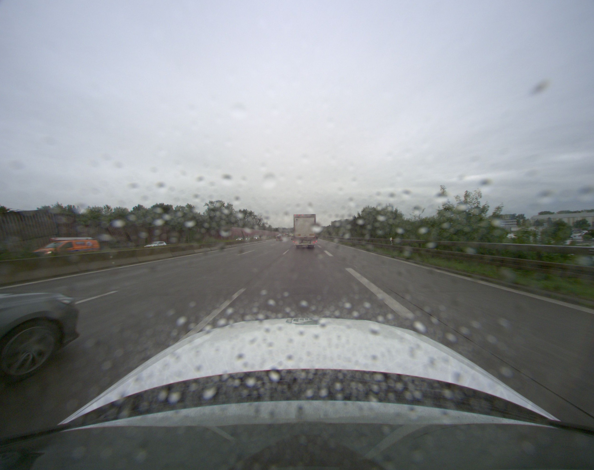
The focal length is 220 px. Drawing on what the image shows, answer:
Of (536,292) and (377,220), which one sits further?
(377,220)

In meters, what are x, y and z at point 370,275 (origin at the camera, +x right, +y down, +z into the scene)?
(2.54, 1.53, 8.20)

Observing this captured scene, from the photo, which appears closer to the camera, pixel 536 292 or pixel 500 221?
pixel 536 292

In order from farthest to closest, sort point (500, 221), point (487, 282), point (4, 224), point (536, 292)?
point (4, 224), point (500, 221), point (487, 282), point (536, 292)

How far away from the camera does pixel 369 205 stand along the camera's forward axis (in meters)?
44.8

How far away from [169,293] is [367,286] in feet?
18.2

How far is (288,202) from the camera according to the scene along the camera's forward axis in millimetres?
24648

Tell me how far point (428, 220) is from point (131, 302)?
70.0 feet

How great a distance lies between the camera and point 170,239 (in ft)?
172

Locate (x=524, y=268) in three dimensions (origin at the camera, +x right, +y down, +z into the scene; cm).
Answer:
(650, 99, 646)

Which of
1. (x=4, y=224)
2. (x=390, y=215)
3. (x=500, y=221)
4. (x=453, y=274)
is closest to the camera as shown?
(x=453, y=274)

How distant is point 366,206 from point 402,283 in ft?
123

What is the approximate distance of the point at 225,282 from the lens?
7364mm

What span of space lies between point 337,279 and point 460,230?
15.6 metres

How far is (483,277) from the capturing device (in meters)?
7.43

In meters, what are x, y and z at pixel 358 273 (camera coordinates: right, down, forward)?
(2.23, 1.53, 8.59)

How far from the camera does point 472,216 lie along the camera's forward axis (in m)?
18.2

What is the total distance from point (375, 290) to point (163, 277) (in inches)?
302

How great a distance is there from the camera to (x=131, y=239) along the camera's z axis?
40.7 m

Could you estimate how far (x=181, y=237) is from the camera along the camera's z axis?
2195 inches

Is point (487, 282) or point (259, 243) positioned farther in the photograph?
point (259, 243)

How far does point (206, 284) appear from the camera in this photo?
7.00 m

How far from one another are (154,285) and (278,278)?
3.95 m
